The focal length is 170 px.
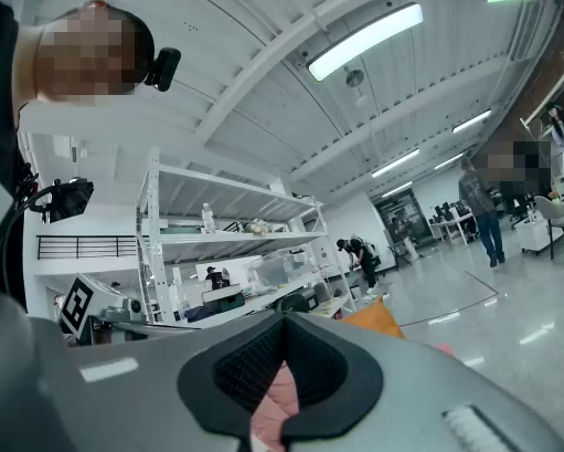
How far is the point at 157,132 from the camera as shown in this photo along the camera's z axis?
4.883ft

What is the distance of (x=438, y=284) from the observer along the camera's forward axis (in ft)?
6.540

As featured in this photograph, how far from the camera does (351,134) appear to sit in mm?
2482

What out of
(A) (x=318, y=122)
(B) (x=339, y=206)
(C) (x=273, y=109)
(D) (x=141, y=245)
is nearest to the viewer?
(D) (x=141, y=245)

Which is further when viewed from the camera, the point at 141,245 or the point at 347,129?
the point at 347,129

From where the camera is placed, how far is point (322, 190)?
4.451 metres

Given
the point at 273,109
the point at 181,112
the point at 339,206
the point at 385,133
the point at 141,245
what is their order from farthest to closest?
the point at 339,206, the point at 385,133, the point at 273,109, the point at 181,112, the point at 141,245

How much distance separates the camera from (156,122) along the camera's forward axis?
1404mm

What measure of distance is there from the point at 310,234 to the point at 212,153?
1.509 meters

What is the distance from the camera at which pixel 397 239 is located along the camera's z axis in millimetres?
4549

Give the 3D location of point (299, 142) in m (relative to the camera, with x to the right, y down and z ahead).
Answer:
(0.274, -1.330, 2.476)

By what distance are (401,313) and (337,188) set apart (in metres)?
3.570

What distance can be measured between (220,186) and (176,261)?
666 mm

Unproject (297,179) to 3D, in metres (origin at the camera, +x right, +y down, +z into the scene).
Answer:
(0.297, -0.902, 3.164)

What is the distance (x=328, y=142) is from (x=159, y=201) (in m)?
2.630

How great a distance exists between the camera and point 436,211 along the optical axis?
157.97 inches

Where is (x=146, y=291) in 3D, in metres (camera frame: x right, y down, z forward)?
(-0.934, 0.441, 0.922)

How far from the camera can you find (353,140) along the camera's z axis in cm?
247.9

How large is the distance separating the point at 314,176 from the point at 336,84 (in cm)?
205.3

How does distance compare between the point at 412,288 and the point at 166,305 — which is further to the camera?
the point at 412,288

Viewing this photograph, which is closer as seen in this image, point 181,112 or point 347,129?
point 181,112

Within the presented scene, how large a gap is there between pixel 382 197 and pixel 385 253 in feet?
5.864

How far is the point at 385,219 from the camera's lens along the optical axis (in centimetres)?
478.6
